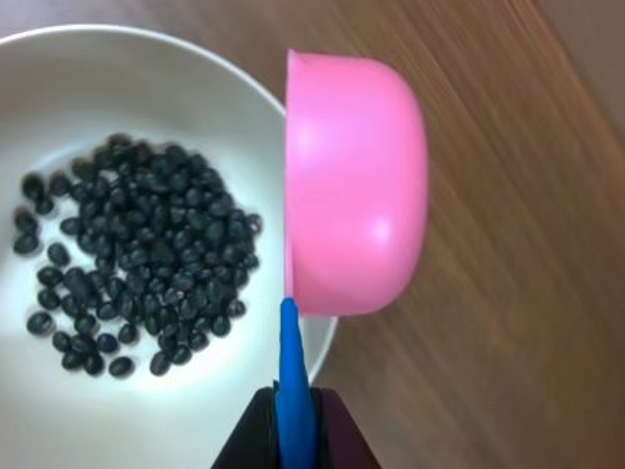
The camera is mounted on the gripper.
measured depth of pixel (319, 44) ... 29 centimeters
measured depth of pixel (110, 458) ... 18 centimeters
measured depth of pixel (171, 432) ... 19 centimeters
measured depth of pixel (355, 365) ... 29 centimeters
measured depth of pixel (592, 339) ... 35 centimeters
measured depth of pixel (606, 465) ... 35 centimeters
